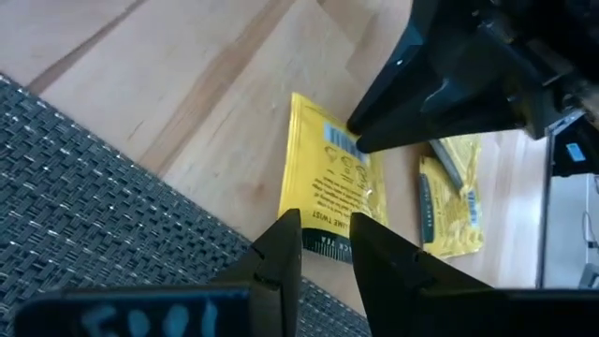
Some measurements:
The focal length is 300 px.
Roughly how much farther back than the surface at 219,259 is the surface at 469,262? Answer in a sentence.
The depth offset of the surface at 469,262 relative to the surface at 219,259 is 10.3 centimetres.
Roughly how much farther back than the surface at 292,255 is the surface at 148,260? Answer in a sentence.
The depth offset of the surface at 148,260 relative to the surface at 292,255 is 2.7 centimetres.
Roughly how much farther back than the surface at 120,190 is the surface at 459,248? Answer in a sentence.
The depth offset of the surface at 459,248 relative to the surface at 120,190 is 10.6 centimetres.
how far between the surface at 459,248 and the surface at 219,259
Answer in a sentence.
The distance from the surface at 459,248 to the surface at 219,259 is 16.8 centimetres.
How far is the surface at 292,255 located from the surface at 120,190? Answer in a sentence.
The distance of the surface at 292,255 from the surface at 120,190 is about 6.5 centimetres.
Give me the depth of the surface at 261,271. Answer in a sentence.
The estimated depth of the surface at 261,271 from the camera is 6.4 centimetres.
